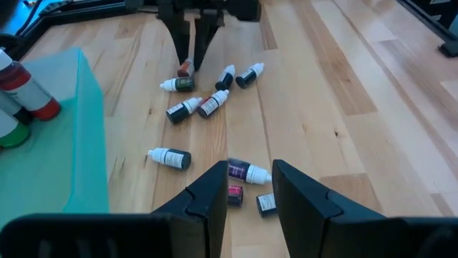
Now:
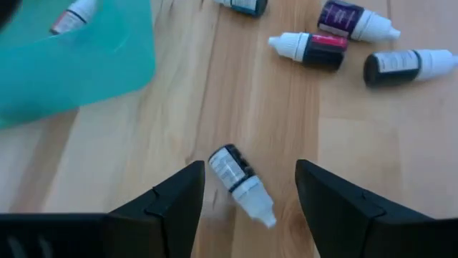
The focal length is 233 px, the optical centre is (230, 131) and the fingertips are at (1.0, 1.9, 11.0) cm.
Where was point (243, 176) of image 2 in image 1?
out of view
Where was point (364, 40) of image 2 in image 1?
[254, 183]
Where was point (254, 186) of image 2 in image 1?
out of view
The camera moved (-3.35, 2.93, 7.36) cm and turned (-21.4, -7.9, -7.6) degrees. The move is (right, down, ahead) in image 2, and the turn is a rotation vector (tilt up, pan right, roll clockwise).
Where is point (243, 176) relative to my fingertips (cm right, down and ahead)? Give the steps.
Same point in image 1: out of view, so can't triangulate
Depth ≈ 12.2 cm
Right of the camera = (x − centre x) × depth / focal length = (243 − 230) × 12.2 / 233 = 0.7 cm
Down from the camera = (y − centre y) × depth / focal length = (176 − 131) × 12.2 / 233 = 2.4 cm
From the fingertips = (right, down, depth) − fingertips = (0.7, 2.4, 12.2) − (1.0, 1.9, 11.0) = (-0.3, 0.5, 1.2) cm
Between the fingers? maybe
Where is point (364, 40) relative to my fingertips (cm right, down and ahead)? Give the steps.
Same point in image 1: (254, 183)
Lens distortion: small
Without the rotation = (254, 183) rotated by (21.4, 7.9, 7.6) degrees = (285, 100)
Parallax in x = 285 − 364 = -79 px
Pixels from centre = 285 − 230 = 55 px
Depth = (focal length × move right − pixels from centre × move ahead) / parallax = (233 × (-3.35) − 55 × 7.36) / (-79) = (-780.55 − 404.8) / (-79) = -1185.35 / (-79) = 15.0 cm
Right of the camera ≈ 8.7 cm
Down from the camera ≈ -6.0 cm
From the fingertips = (right, down, depth) − fingertips = (8.7, -6.0, 15.0) − (1.0, 1.9, 11.0) = (7.7, -7.9, 4.0) cm
Between the fingers? no
